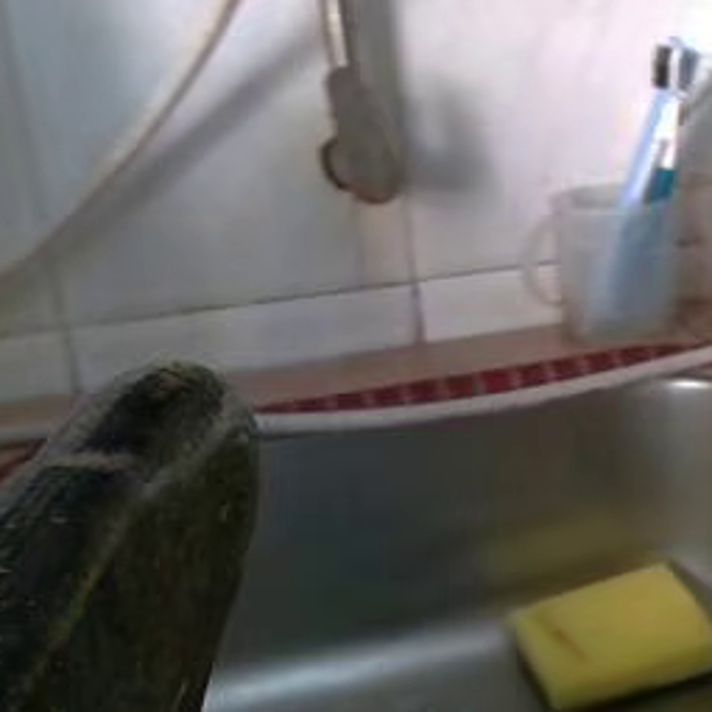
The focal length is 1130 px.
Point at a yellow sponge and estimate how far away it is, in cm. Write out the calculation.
Position in the image: (624, 635)
Edges: (528, 667), (701, 612)
Size in pixels = √((701 - 528)² + (667 - 612)²) = 182 px
Actual size ≈ 9.6 cm
Depth = focal length × actual size / size in pixels = 1130 × 9.6 / 182 = 59.6 cm
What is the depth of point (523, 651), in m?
0.59
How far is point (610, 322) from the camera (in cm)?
62.1
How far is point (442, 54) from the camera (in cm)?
61.6
